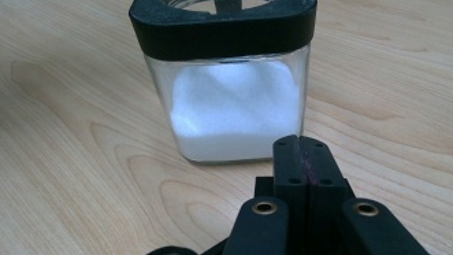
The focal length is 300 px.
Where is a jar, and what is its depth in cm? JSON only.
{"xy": [223, 36], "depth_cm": 11.0}
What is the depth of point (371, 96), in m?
0.207
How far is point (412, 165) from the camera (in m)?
0.165
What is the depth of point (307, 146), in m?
0.104
